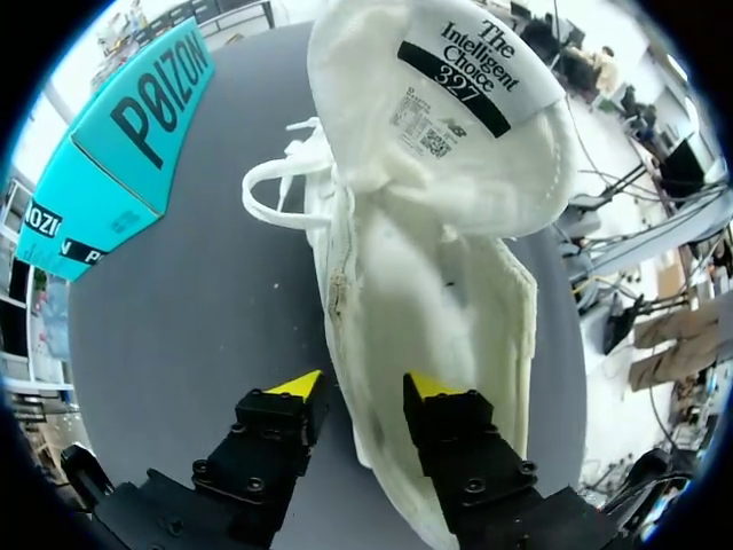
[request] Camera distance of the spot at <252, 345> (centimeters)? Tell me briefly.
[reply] Along the camera's viewing axis, the spot at <252, 345> is 16.2 cm out.
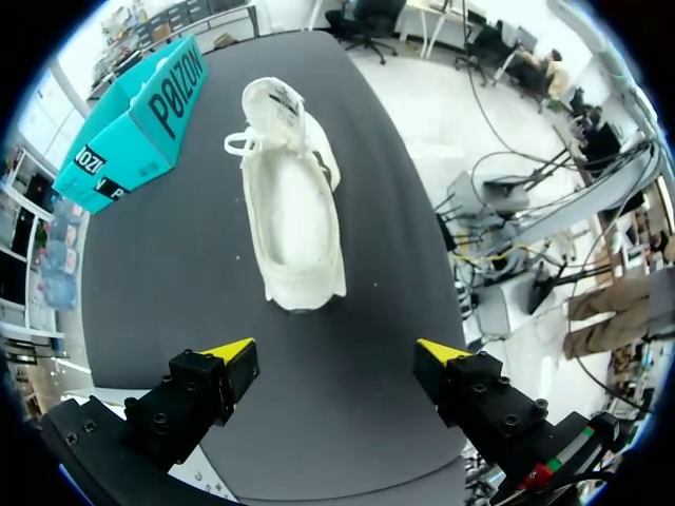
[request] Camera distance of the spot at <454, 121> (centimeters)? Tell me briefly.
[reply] Along the camera's viewing axis, the spot at <454, 121> is 143.4 cm out.
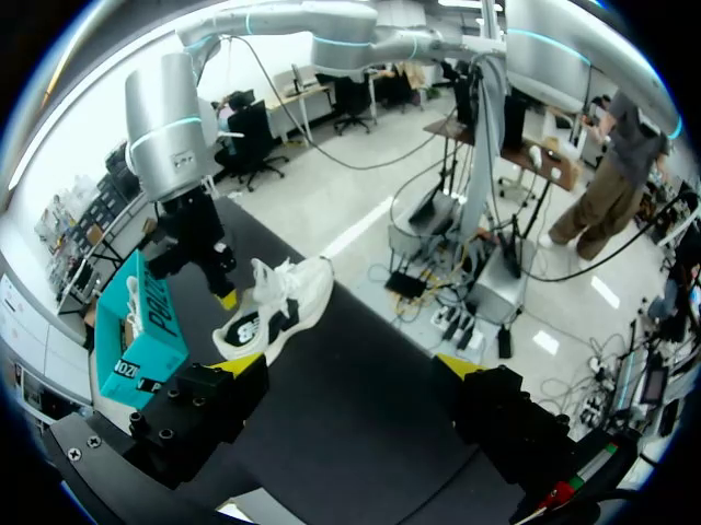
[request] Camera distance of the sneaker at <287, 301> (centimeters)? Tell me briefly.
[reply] Along the camera's viewing axis, the sneaker at <287, 301> is 40.7 cm out.
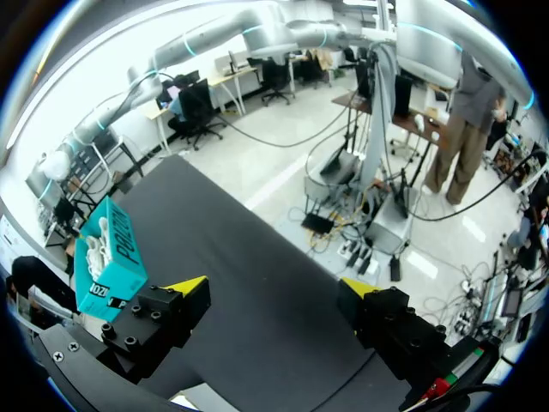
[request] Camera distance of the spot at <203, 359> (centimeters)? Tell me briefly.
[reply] Along the camera's viewing axis, the spot at <203, 359> is 30.0 cm out.
